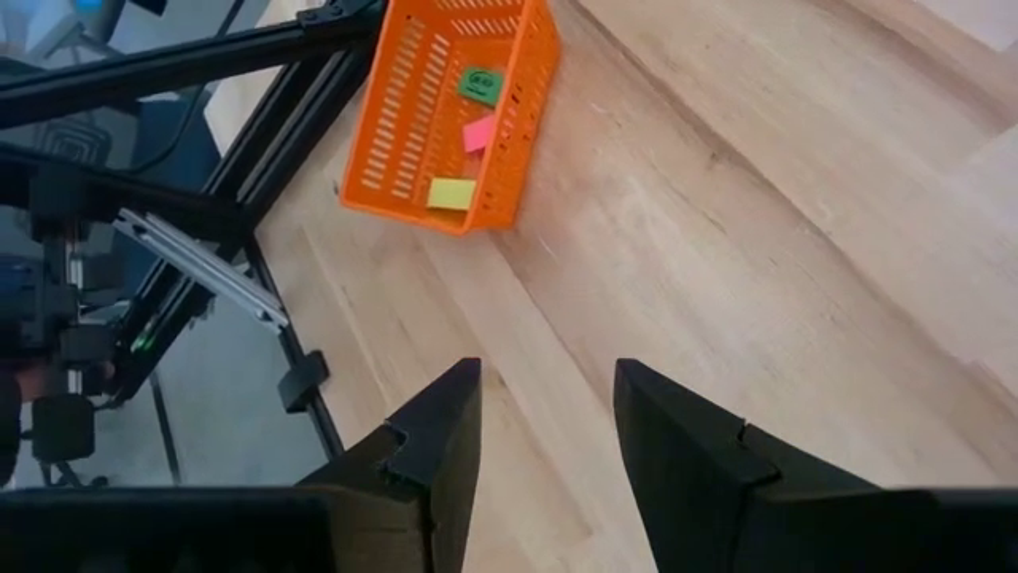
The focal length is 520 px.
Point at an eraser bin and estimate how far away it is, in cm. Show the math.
Pixel: (454, 110)
Endpoints: (368, 83), (537, 127)
Span in pixels = √((537 - 368)² + (127 - 83)²) = 175 px
Actual span ≈ 11.5 cm
Depth = focal length × actual span / span in pixels = 520 × 11.5 / 175 = 34.2 cm
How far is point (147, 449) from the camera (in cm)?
226.9
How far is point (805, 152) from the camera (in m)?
0.246
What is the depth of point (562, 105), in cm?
32.1
